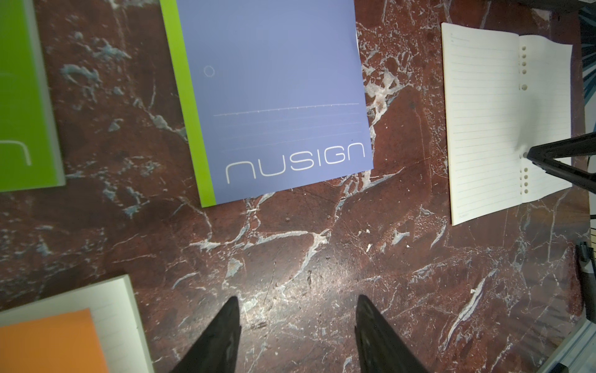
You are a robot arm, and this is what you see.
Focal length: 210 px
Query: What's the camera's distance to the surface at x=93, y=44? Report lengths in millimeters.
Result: Roughly 122 millimeters from the viewpoint.
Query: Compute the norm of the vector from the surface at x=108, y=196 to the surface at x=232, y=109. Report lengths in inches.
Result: Around 4 inches.
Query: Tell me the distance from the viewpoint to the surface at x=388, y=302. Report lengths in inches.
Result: Maybe 8 inches.
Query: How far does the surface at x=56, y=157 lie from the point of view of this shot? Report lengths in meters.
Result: I'd estimate 0.12 meters.
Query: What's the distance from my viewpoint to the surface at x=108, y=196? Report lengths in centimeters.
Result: About 13 centimeters from the camera.
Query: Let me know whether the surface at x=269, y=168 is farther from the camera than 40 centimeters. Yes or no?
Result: No.
